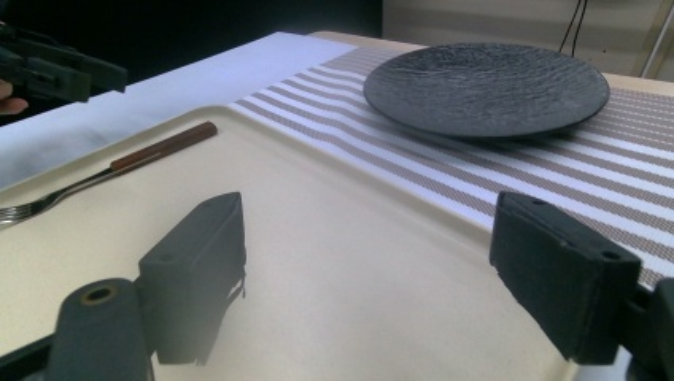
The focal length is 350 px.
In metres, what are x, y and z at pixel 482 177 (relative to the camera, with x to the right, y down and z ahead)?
(0.103, -0.009, 0.244)

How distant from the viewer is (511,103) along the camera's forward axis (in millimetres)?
305

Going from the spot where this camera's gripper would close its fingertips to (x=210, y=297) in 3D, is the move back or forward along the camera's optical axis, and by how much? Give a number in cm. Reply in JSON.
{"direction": "back", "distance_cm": 4.0}

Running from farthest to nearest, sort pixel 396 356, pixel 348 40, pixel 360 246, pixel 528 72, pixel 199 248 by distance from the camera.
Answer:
1. pixel 348 40
2. pixel 528 72
3. pixel 360 246
4. pixel 396 356
5. pixel 199 248

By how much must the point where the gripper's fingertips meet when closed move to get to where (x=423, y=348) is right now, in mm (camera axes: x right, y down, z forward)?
(30, 64, 41)

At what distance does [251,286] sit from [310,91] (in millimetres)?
271

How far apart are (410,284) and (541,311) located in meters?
0.105

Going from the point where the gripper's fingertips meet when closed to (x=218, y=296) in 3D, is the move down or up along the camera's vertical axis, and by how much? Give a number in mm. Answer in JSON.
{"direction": "down", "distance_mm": 17}

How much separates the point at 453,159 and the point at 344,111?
0.130m

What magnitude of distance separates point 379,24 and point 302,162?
1257 mm

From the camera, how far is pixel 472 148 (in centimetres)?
27.3

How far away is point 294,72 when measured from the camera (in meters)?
0.461

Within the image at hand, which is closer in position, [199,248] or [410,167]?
[199,248]

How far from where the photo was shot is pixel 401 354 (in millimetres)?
152

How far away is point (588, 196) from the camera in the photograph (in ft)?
0.711

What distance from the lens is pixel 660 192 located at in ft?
0.695

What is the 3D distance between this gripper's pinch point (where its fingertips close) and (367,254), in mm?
92

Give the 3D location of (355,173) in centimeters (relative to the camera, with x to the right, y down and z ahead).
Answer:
(1.4, -1.2, 25.3)

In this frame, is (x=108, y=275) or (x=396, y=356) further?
(x=108, y=275)

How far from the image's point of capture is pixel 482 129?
26.9cm

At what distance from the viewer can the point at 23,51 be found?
293 mm

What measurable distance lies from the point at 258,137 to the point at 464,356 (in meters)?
0.249

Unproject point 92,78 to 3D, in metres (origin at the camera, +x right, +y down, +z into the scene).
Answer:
(-0.225, -0.103, 0.317)

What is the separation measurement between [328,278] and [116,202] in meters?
0.192

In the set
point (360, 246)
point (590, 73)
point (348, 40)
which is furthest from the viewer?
point (348, 40)

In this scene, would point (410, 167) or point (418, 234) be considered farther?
point (410, 167)

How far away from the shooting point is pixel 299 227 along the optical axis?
22.3 centimetres
